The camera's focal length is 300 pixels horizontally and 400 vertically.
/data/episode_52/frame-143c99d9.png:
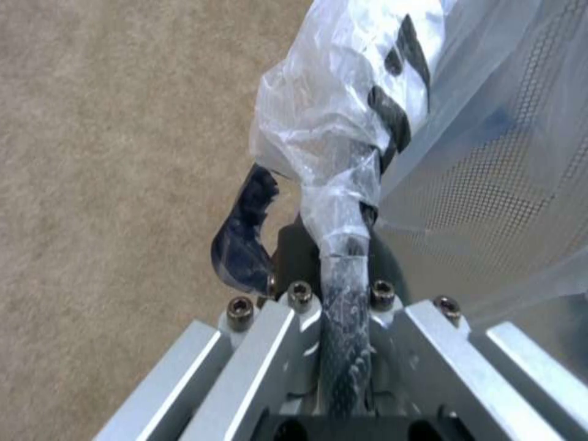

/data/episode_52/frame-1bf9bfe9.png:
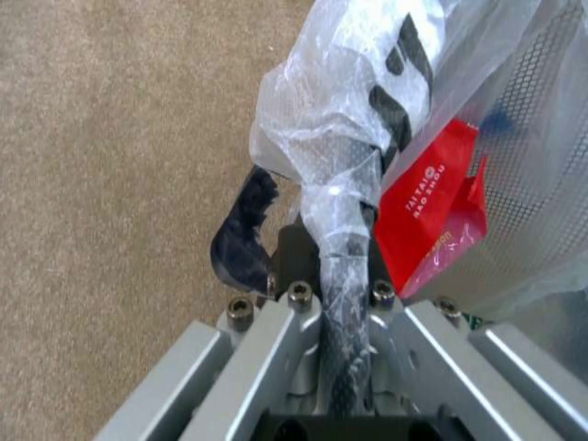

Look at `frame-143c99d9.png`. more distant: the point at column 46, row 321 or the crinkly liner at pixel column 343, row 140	The point at column 46, row 321.
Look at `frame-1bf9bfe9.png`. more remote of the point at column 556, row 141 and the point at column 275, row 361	The point at column 556, row 141.
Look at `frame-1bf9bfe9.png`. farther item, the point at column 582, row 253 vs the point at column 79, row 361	The point at column 79, row 361.
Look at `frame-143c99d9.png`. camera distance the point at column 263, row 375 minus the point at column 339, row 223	-3.7 centimeters.
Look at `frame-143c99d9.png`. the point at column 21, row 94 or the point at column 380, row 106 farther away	The point at column 21, row 94.
